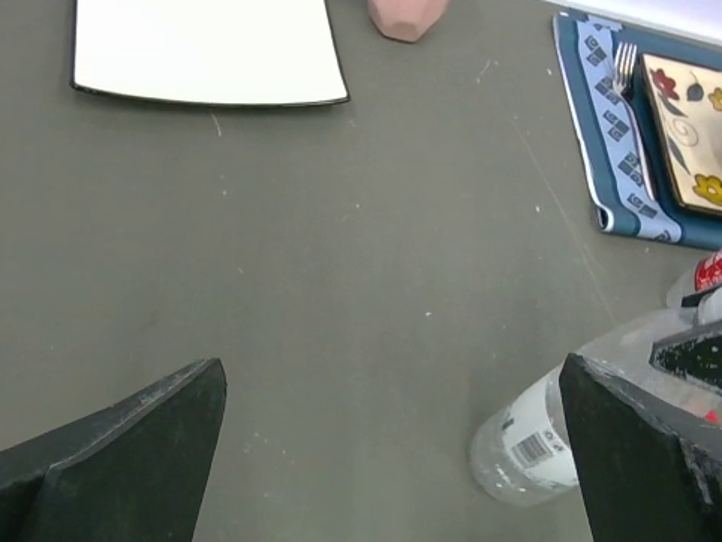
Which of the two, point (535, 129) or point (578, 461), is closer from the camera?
point (578, 461)

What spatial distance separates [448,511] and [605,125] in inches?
16.85

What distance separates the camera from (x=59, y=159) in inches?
17.34

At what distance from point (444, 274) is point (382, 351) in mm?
87

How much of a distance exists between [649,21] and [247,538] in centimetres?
75.9

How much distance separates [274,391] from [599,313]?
281mm

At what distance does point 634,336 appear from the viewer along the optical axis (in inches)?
10.71

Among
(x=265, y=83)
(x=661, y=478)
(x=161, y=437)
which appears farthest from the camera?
(x=265, y=83)

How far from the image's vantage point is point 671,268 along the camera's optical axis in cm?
53.1

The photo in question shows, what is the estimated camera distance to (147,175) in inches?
17.74

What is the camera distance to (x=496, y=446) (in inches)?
14.46

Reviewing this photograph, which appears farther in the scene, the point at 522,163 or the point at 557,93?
the point at 557,93

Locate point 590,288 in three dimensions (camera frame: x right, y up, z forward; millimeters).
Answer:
(200, -15, 499)

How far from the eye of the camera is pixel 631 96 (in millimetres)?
631

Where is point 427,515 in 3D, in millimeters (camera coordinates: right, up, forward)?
(44, -162, 378)

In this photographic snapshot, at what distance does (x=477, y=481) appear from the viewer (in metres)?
0.40

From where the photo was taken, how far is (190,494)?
127 millimetres

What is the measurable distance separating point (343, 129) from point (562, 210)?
0.695ft

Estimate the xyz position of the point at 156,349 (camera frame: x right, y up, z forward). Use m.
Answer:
(-0.135, -0.052, 0.391)

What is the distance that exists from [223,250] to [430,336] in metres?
0.17

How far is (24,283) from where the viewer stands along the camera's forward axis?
1.286ft

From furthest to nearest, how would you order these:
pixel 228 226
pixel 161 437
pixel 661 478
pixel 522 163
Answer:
pixel 522 163
pixel 228 226
pixel 161 437
pixel 661 478
